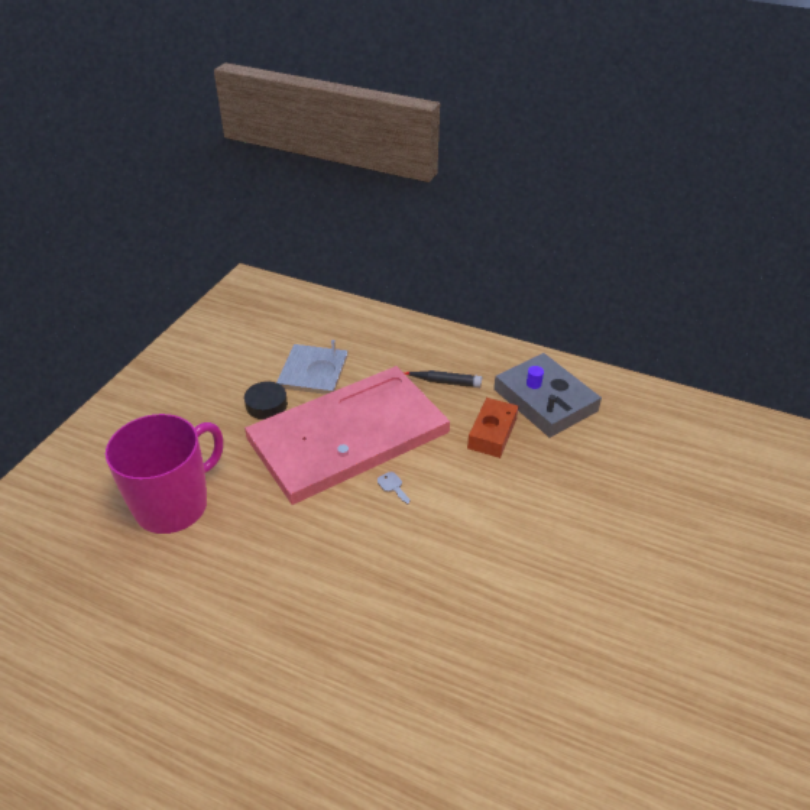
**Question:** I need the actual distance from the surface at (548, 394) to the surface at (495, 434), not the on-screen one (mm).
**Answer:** 95 mm

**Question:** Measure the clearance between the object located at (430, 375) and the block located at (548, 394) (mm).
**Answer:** 15 mm

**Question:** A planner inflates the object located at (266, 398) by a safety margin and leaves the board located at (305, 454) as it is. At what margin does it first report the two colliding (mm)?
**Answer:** 13 mm

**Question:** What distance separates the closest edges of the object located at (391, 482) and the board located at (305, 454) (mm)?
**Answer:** 17 mm

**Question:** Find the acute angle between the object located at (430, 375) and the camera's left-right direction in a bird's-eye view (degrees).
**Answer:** 10 degrees

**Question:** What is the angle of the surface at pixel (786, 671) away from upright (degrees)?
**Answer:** 90 degrees

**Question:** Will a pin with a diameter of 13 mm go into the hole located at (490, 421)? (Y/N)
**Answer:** Y

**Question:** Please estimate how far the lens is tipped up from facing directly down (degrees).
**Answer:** 47 degrees

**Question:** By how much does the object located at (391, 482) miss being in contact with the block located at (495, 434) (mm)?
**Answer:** 89 mm

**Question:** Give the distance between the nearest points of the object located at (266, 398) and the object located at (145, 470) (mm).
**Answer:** 82 mm

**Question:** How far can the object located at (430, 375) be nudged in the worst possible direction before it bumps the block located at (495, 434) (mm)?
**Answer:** 35 mm

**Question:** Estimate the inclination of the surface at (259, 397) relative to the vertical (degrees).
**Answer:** 90 degrees

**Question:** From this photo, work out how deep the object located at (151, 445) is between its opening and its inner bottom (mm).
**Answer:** 82 mm

